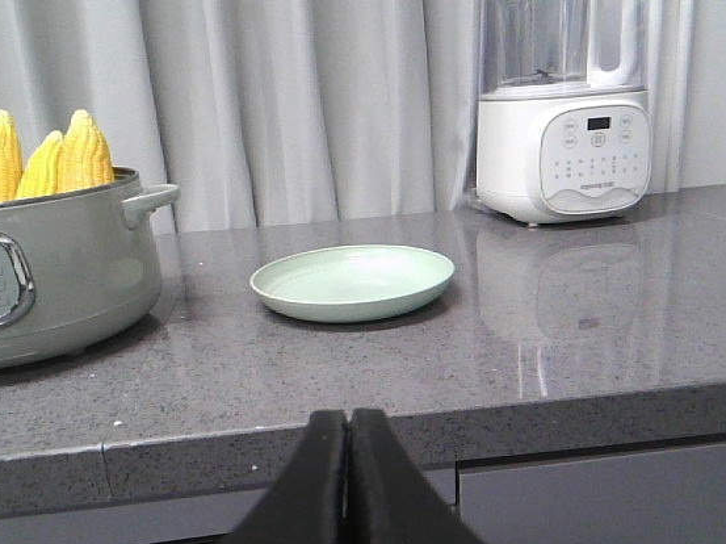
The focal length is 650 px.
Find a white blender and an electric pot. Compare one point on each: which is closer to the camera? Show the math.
White blender: at (563, 121), depth ≈ 81.1 cm
Electric pot: at (38, 276), depth ≈ 49.4 cm
Depths: 49.4 < 81.1
Closer to the camera: electric pot
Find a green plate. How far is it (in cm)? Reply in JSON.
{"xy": [347, 283], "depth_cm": 68.1}
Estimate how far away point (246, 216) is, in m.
1.028
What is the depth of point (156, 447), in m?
0.415
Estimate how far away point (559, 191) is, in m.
0.838
